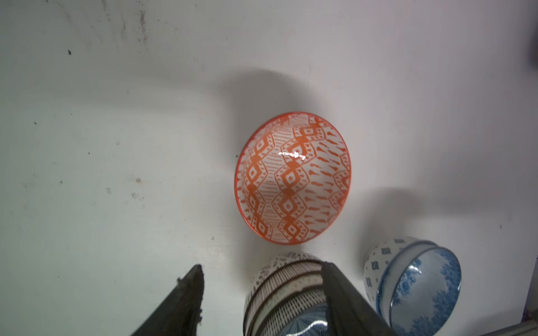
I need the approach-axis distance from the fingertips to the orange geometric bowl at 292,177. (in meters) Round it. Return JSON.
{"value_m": 0.13}

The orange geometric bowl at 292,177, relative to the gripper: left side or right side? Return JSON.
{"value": "right"}

